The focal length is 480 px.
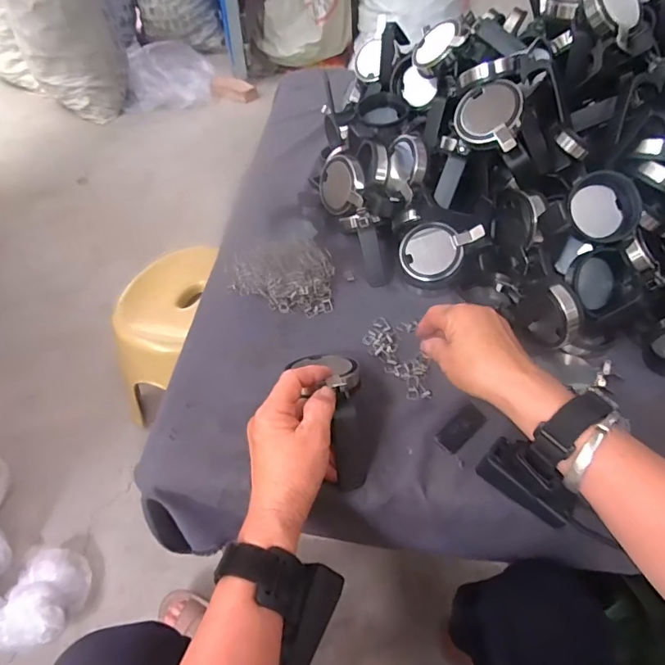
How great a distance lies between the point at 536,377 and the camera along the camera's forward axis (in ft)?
1.170

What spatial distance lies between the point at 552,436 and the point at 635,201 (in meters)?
0.288

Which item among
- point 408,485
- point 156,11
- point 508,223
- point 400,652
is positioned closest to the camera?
point 408,485

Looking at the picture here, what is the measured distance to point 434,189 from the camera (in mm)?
553

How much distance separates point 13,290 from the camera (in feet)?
4.264

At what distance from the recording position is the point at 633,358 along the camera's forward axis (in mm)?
478

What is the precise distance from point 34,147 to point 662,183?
203.7 cm

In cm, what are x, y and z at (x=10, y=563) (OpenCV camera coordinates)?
(-54.2, 38.8, 80.7)

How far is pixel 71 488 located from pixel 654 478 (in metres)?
0.971

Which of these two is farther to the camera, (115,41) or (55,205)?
(115,41)

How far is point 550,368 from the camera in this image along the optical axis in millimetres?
503

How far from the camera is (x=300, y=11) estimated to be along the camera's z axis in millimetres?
2131

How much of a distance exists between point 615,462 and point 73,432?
39.29 inches

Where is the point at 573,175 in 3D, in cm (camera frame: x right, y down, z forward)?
(26.3, -17.1, 52.3)

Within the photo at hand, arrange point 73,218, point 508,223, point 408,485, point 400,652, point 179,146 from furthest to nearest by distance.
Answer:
1. point 179,146
2. point 73,218
3. point 400,652
4. point 508,223
5. point 408,485

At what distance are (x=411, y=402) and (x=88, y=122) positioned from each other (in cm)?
202.3

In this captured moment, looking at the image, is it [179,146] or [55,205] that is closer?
[55,205]

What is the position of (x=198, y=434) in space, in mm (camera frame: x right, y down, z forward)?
(-122, 93, 436)

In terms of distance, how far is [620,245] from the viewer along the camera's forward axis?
0.488 meters

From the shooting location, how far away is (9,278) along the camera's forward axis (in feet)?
4.339

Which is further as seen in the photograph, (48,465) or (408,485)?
(48,465)

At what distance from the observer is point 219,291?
55.9 centimetres

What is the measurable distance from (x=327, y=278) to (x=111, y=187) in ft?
4.415
